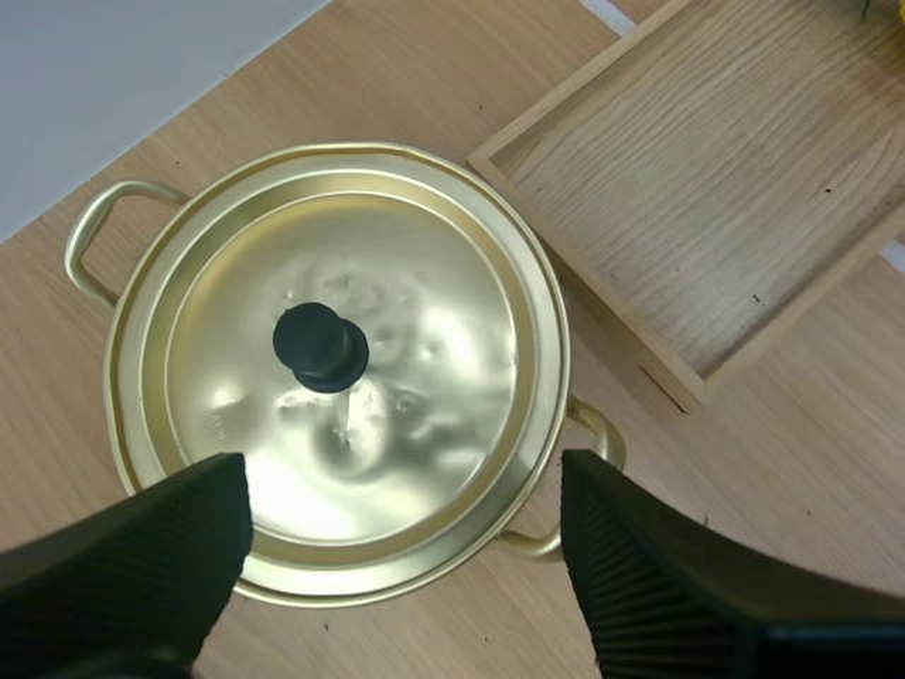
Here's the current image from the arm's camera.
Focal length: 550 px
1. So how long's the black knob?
3.5 centimeters
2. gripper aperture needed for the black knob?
2.4 centimeters
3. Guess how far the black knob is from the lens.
17.4 centimeters
